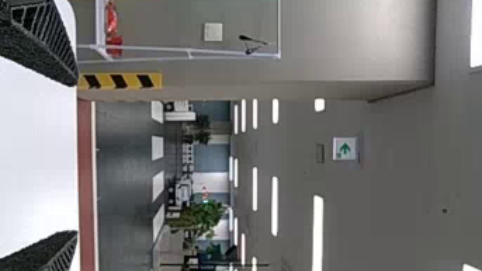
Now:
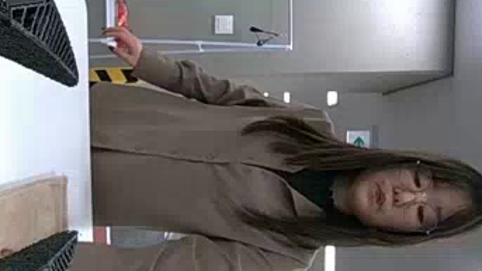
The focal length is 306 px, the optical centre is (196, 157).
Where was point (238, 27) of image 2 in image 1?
[227, 35]
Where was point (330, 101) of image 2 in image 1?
[318, 108]
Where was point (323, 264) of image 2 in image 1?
[311, 269]
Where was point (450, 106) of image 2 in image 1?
[431, 115]
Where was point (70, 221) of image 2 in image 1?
hidden
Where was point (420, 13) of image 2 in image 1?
[403, 25]
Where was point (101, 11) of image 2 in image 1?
[91, 17]
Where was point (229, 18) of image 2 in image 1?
[219, 26]
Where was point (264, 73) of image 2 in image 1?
[253, 81]
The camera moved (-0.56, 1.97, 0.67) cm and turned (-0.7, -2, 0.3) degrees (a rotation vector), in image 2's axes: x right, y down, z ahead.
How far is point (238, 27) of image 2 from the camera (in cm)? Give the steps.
Match in image 1: (227, 35)
Lens distortion: small
Corrected for the turn = (227, 35) rotated by (0.7, 2, -0.3) degrees = (237, 30)
Parallax in y = 30 - 27 = 3 px, too small to triangulate
Depth ≈ 206.6 cm
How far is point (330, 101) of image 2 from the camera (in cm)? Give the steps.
Match in image 1: (318, 108)
Lens distortion: small
Corrected for the turn = (318, 108) rotated by (0.7, 2, -0.3) degrees = (331, 103)
Parallax in y = 103 - 101 = 2 px, too small to triangulate
Depth ≈ 402.0 cm
